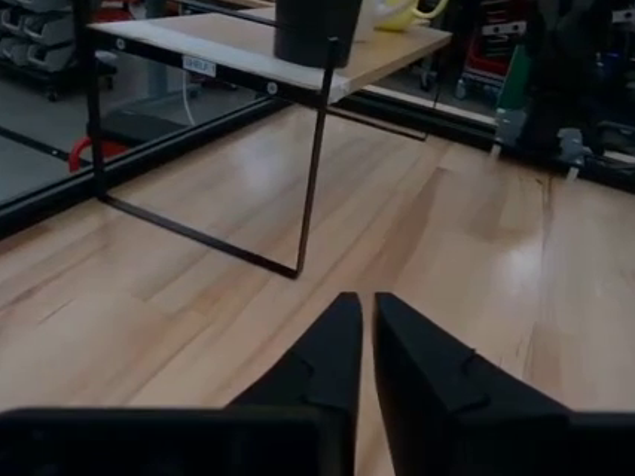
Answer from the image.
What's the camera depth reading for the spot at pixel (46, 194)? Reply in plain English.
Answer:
The depth is 395 millimetres.
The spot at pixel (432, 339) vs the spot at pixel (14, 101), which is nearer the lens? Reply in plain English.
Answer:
The spot at pixel (432, 339), by the look of it.
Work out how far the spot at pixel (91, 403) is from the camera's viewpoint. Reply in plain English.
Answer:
Approximately 259 millimetres.
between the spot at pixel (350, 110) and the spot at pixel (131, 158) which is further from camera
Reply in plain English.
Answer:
The spot at pixel (350, 110), by depth.
